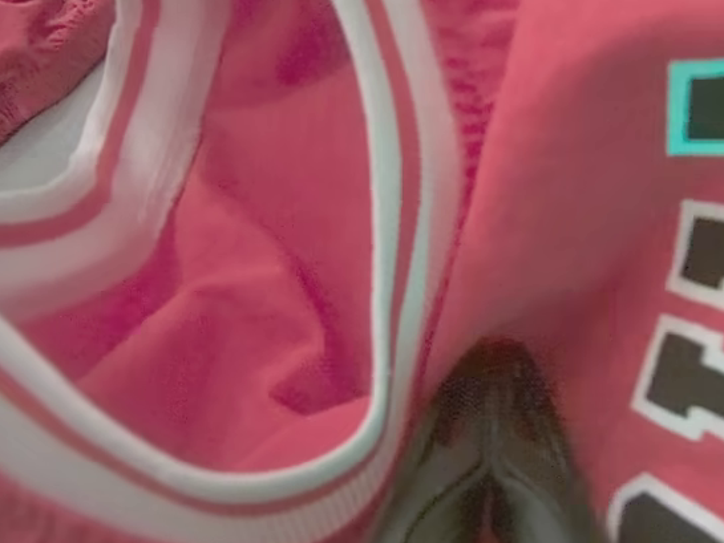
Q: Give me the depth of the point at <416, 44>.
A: Around 9.3 cm
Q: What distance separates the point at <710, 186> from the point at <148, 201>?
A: Around 10.6 cm
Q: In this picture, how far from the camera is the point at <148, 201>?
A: Around 14.0 cm
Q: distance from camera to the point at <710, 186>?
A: Around 7.8 cm
